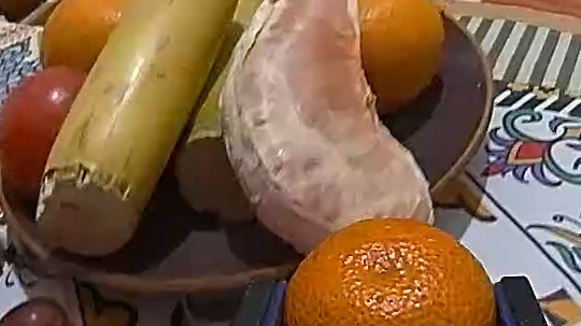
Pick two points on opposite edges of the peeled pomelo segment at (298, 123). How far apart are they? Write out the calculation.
Physical span ≈ 4.5 cm
Opposite edges: (228, 151), (372, 95)
Span in the image = sqrt((372 - 228)^2 + (151 - 95)^2) = 155 px
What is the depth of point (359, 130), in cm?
18.7
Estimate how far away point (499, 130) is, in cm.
26.1
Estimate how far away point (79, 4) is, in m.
0.24
